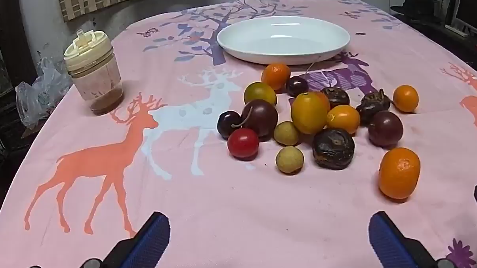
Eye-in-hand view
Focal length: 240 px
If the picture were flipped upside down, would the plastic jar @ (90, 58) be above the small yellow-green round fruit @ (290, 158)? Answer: no
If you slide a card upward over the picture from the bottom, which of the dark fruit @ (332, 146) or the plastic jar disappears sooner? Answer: the dark fruit
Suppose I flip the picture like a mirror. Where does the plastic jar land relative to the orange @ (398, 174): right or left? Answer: right
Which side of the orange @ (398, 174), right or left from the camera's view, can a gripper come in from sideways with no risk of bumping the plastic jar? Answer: right
